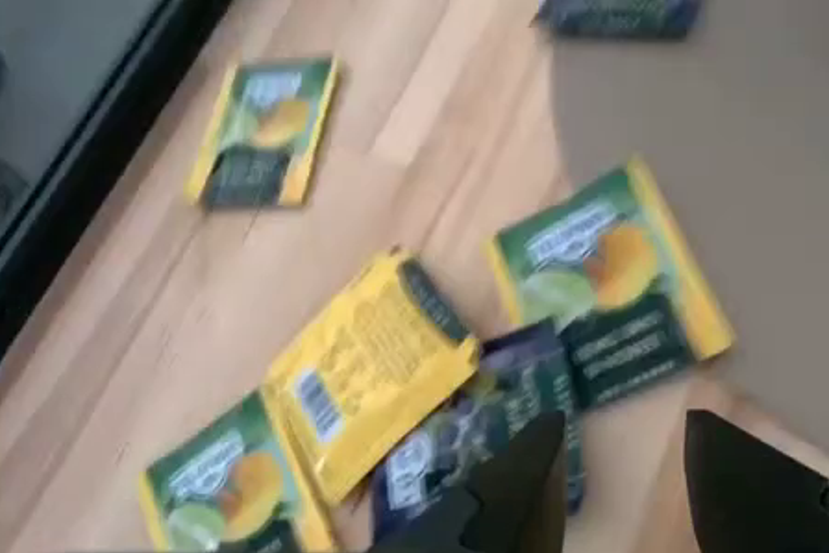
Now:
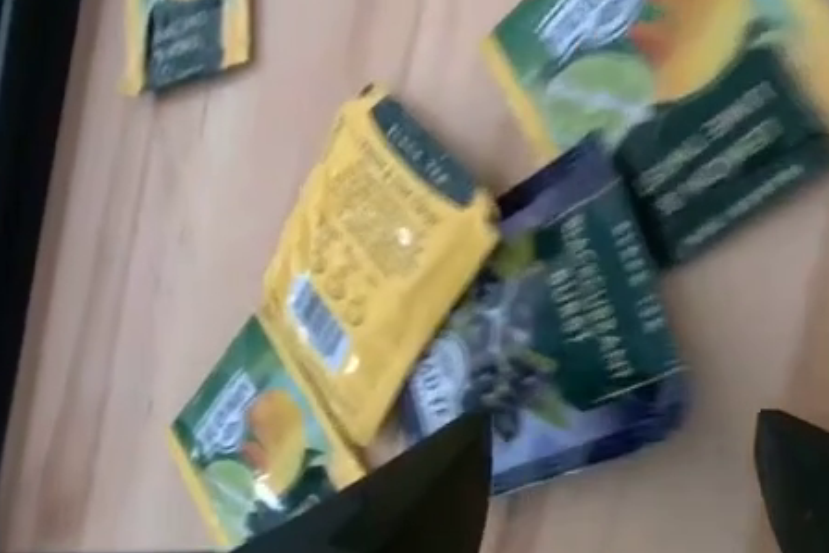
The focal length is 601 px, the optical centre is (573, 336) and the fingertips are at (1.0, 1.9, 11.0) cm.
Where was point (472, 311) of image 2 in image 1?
[445, 417]
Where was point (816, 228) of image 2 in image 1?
[678, 402]
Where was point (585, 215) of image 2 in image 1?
[537, 367]
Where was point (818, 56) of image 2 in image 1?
[690, 302]
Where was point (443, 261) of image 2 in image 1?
[432, 378]
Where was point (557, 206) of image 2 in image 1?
[519, 357]
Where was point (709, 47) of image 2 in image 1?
[629, 284]
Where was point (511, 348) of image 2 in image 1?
[470, 447]
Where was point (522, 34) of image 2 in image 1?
[516, 242]
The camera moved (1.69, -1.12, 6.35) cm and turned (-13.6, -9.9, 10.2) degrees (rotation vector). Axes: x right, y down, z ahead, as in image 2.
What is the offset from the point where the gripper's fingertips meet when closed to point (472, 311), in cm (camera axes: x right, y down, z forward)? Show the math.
In image 1: (445, 417)
Lens distortion: small
With the camera's turn undone = (445, 417) rotated by (13.6, 9.9, -10.2) degrees = (554, 286)
Parallax in x = 554 - 472 = 82 px
Pixels from centre = 554 - 573 = -19 px
Depth = (focal length * move right - pixels from centre * move ahead) / parallax = (601 * 1.69 - (-19) * 6.35) / 82 = (1015.69 - (-120.65)) / 82 = 1136.34 / 82 = 13.9 cm
Right of the camera = (x - centre x) * depth / focal length = (472 - 573) * 13.9 / 601 = -2.3 cm
Down from the camera = (y - centre y) * depth / focal length = (311 - 336) * 13.9 / 601 = -0.6 cm
Offset = (right, down, depth) - fingertips = (-2.3, -0.6, 13.9) - (1.0, 1.9, 11.0) = (-3.3, -2.5, 2.9) cm
Is that point where the fingertips would close? no
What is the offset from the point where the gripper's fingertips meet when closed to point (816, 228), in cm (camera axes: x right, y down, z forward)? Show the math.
In image 1: (678, 402)
Lens distortion: small, but the parallax is too slight for a reliable depth
Estimated depth ~ 11.4 cm
Right of the camera = (x - centre x) * depth / focal length = (816 - 573) * 11.4 / 601 = 4.6 cm
Down from the camera = (y - centre y) * depth / focal length = (228 - 336) * 11.4 / 601 = -2.0 cm
Offset = (right, down, depth) - fingertips = (4.6, -2.0, 11.4) - (1.0, 1.9, 11.0) = (3.6, -3.9, 0.4) cm
Is that point where the fingertips would close? no
